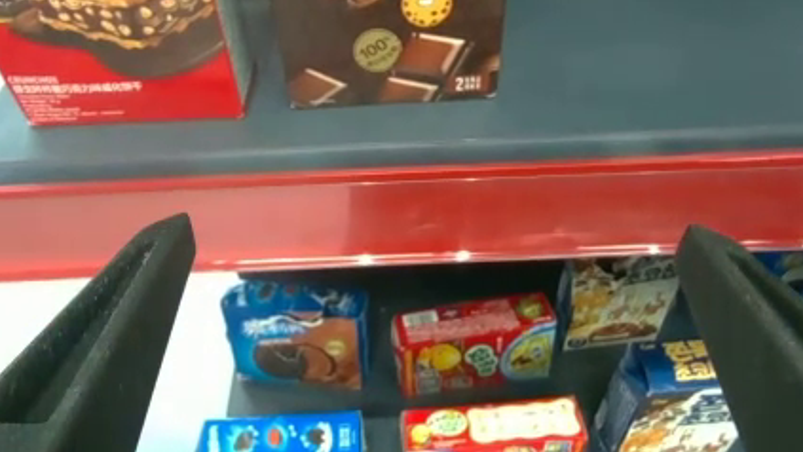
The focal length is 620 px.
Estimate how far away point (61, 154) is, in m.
0.247
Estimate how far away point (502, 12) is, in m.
0.229
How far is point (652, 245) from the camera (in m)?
0.248
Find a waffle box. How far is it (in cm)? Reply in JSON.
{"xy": [112, 14], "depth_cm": 22.4}
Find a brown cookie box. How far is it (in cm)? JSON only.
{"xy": [386, 4], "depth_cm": 22.5}
